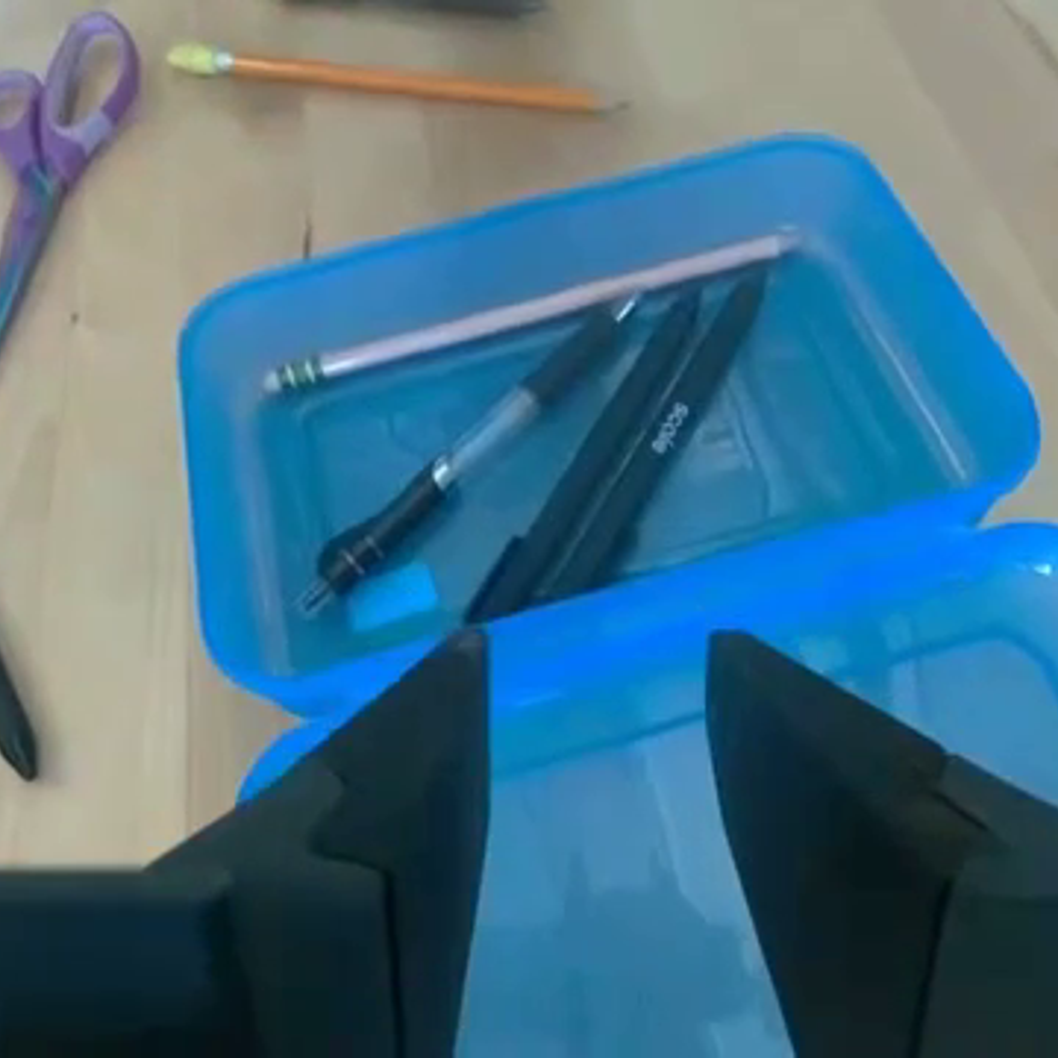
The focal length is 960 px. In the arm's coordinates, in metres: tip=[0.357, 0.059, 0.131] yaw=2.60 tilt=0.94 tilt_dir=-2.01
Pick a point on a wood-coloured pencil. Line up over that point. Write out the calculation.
Wood-coloured pencil: at (521, 315)
Spot straight below the gripper: (634, 924)
Offset right in the image ≈ -0.024 m
Offset up in the image ≈ 0.189 m
Image right, in the arm's axes = (cos(yaw), sin(yaw)) = (cos(2.60), sin(2.60)) = (-0.857, 0.516)
Image up, in the arm's axes = (-sin(yaw), cos(yaw)) = (-0.516, -0.857)
Move = offset right × image right + offset up × image up = -0.024 × (-0.857, 0.516) + 0.189 × (-0.516, -0.857) = (-0.077, -0.174) m
New position = tip + move = (0.357, 0.059) + (-0.077, -0.174) = (0.280, -0.115) m
Length of the move = √((-0.077)² + (-0.174)²) = 0.190 m
Lined up before the move (within 0.02 m)? 0.190 ≥ 0.02, so no
